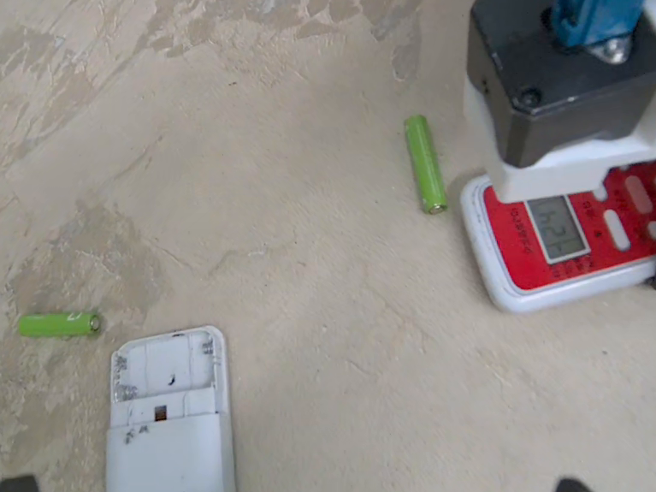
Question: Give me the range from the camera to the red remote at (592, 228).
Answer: 23.0 cm

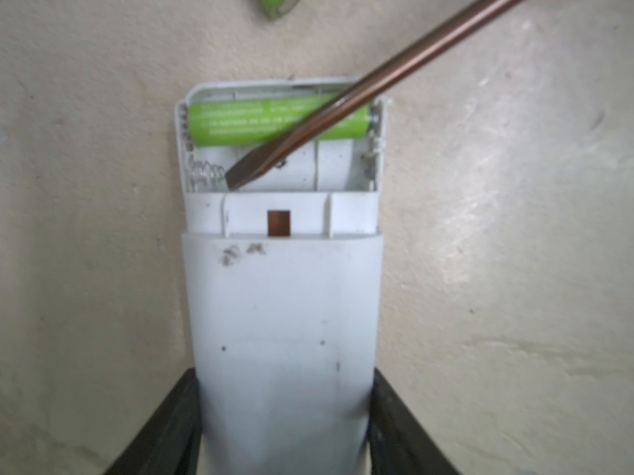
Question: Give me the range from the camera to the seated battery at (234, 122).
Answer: 6.5 cm

